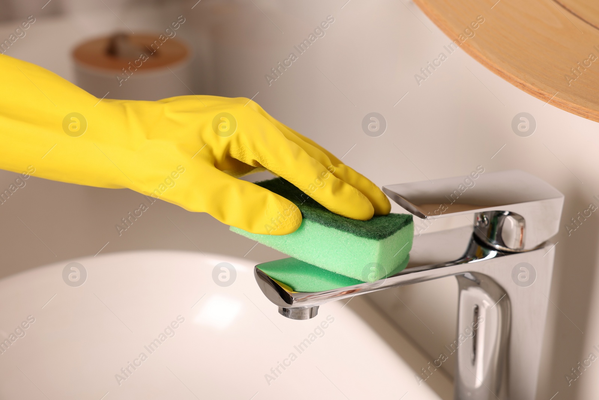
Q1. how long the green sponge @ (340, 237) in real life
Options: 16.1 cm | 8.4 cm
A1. 8.4 cm

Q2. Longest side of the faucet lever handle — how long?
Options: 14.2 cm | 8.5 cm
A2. 8.5 cm

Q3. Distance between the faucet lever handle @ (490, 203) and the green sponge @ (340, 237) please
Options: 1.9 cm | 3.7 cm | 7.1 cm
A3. 7.1 cm

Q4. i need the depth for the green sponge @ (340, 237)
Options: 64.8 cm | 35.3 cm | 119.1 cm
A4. 35.3 cm

